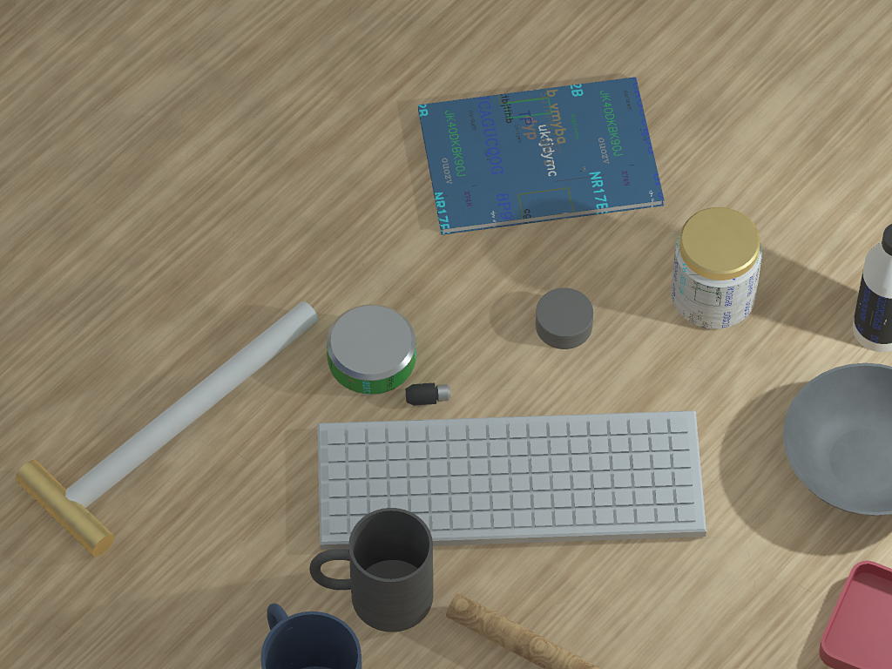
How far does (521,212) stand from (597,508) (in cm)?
34.0

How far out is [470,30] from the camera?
3.451 metres

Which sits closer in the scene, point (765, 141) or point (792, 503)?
point (792, 503)

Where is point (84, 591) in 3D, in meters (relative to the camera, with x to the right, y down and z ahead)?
(-0.333, 0.237, 3.113)

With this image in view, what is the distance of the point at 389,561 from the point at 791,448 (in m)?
0.389

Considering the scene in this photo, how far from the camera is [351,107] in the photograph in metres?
3.400

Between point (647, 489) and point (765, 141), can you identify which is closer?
point (647, 489)

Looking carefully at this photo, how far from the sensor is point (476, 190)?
3335mm

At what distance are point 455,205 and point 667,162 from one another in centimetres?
22.0

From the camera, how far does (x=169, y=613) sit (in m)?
3.101

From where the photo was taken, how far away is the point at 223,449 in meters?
3.193

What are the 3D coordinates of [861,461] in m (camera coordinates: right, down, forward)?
(0.391, 0.119, 3.180)

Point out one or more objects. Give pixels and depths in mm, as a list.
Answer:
- can (371, 349): 3209 mm
- keyboard (516, 477): 3157 mm

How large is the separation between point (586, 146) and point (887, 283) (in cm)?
37.1

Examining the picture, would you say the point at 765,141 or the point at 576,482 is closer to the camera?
the point at 576,482

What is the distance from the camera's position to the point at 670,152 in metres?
3.371

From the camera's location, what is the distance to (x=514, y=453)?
317.0cm

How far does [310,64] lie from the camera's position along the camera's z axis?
134.97 inches
